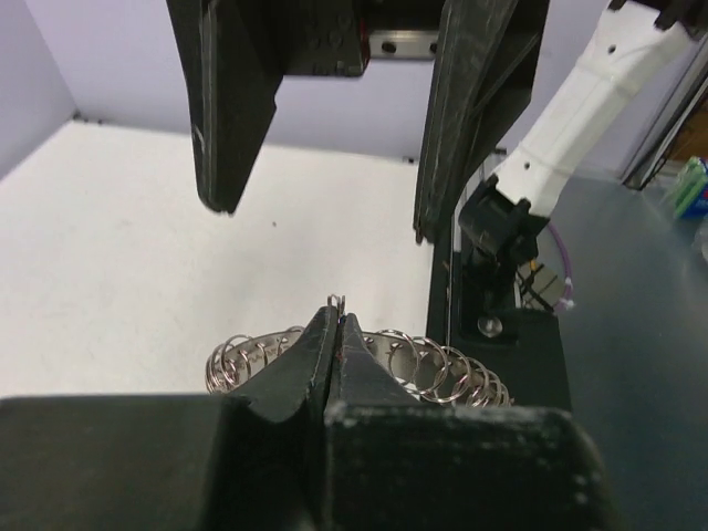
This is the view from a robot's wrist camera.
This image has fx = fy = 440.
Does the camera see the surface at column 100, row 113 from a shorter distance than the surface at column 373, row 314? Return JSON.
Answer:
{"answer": false}
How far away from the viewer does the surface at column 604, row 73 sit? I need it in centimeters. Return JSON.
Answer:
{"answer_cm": 38.1}
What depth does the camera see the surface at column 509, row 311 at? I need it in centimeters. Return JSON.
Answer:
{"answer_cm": 54.2}
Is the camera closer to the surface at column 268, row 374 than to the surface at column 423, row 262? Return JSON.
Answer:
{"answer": true}
